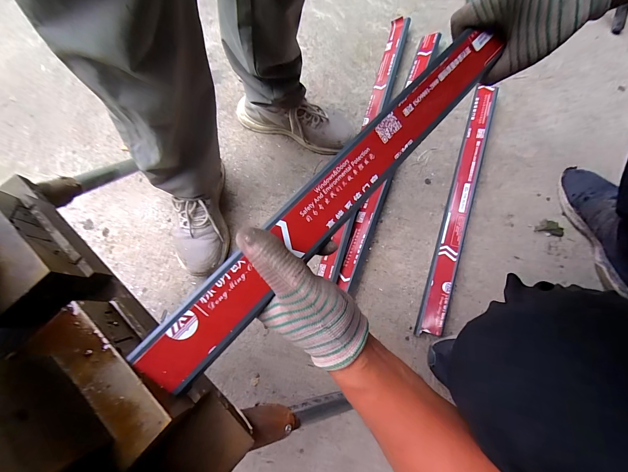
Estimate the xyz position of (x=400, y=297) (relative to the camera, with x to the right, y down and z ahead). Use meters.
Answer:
(0.174, 0.124, 0.565)

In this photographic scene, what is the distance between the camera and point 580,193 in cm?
57.9

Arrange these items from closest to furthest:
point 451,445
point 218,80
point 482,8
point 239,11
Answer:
point 451,445
point 482,8
point 239,11
point 218,80

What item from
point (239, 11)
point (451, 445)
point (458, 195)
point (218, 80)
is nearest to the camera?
point (451, 445)

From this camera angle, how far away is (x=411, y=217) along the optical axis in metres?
0.608

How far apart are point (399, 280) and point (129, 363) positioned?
487 mm

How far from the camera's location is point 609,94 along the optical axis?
2.232 ft

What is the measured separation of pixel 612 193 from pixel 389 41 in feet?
1.954

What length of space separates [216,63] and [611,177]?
96.0 centimetres

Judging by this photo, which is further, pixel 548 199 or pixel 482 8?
pixel 548 199

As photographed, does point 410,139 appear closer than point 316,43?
Yes

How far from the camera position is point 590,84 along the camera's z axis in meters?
0.690

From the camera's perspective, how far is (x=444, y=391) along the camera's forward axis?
0.512 m

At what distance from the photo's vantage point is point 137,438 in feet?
0.573

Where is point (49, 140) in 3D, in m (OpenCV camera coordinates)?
(-0.616, -0.221, 0.652)

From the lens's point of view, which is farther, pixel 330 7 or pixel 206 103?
pixel 330 7

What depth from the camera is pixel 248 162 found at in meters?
0.643

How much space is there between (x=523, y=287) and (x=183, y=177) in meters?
0.499

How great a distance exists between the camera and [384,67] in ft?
2.247

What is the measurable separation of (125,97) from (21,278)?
20.0 centimetres

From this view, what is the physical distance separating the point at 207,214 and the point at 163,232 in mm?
146

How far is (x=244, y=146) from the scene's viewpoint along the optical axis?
651 millimetres

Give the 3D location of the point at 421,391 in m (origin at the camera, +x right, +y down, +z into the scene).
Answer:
(0.094, 0.135, 0.245)
